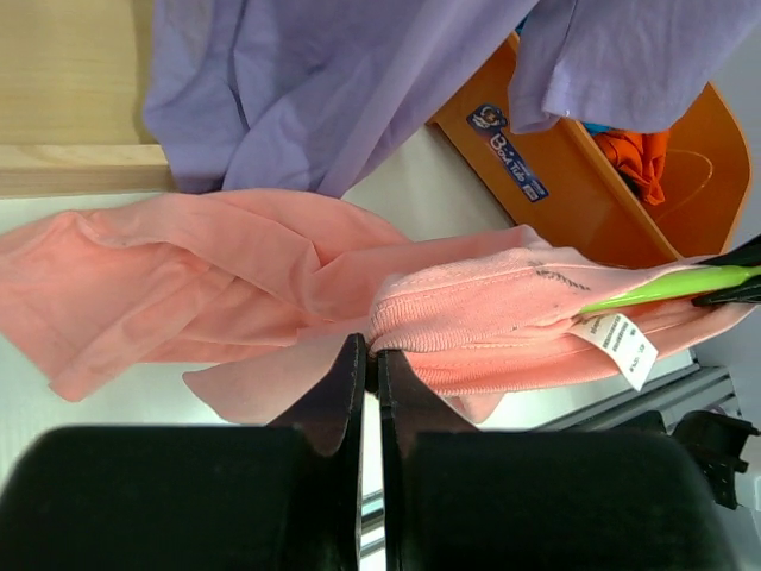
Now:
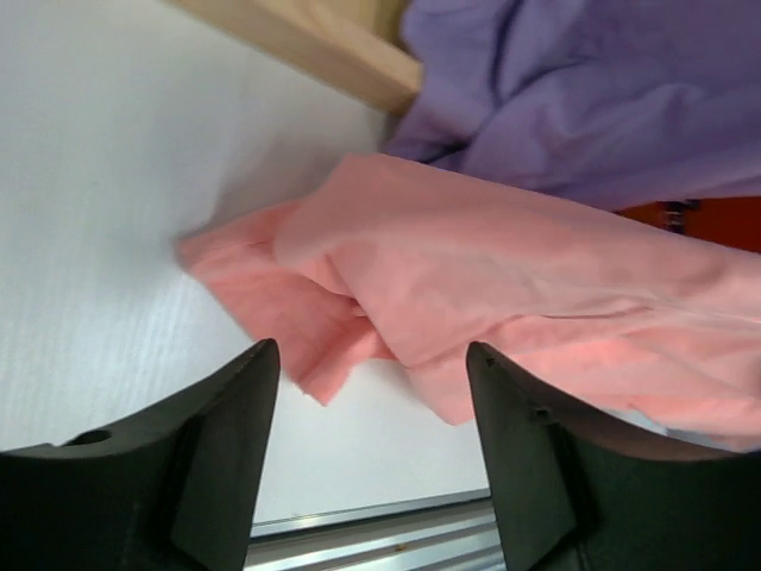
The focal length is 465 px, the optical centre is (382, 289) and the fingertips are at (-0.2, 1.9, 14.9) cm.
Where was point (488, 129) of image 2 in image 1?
[235, 159]
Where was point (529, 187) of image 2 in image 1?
[302, 184]
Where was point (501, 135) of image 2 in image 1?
[256, 157]
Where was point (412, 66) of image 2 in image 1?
[152, 149]
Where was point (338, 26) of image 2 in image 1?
[71, 153]
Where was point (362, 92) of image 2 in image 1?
[139, 184]
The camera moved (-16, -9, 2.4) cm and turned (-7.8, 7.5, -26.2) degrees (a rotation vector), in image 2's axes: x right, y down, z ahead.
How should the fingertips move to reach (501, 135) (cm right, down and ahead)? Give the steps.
In image 1: (256, 157)
Lens distortion: small
With the camera's turn undone = (256, 157) rotated by (7.8, -7.5, 26.2) degrees = (275, 19)
Disparity in x = 275 - 501 = -226 px
Pixels from centre = 275 - 382 = -107 px
Depth = (focal length * move right - pixels from centre * move ahead) / disparity = (465 * (-16) - (-107) * 2.4) / (-226) = (-7440 - (-256.8)) / (-226) = -7183.2 / (-226) = 31.8 cm
Right of the camera ~ 8.2 cm
Down from the camera ~ -10.7 cm
Offset = (right, down, depth) - fingertips = (8.2, -10.7, 31.8) - (-0.2, 1.9, 14.9) = (8.4, -12.6, 16.9) cm
Would the fingertips close on that exact spot? no
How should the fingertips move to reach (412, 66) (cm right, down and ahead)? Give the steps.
In image 1: (152, 149)
Lens distortion: small
With the camera's turn undone = (152, 149) rotated by (7.8, -7.5, 26.2) degrees = (169, -51)
Disparity in x = 169 - 412 = -243 px
Pixels from centre = 169 - 382 = -213 px
Depth = (focal length * move right - pixels from centre * move ahead) / disparity = (465 * (-16) - (-213) * 2.4) / (-243) = (-7440 - (-511.2)) / (-243) = -6928.8 / (-243) = 28.5 cm
Right of the camera = (x - centre x) * depth / focal length = (412 - 382) * 28.5 / 465 = 1.8 cm
Down from the camera = (y - centre y) * depth / focal length = (66 - 289) * 28.5 / 465 = -13.7 cm
Offset = (right, down, depth) - fingertips = (1.8, -13.7, 28.5) - (-0.2, 1.9, 14.9) = (2.0, -15.6, 13.6) cm
Would the fingertips close on that exact spot? no
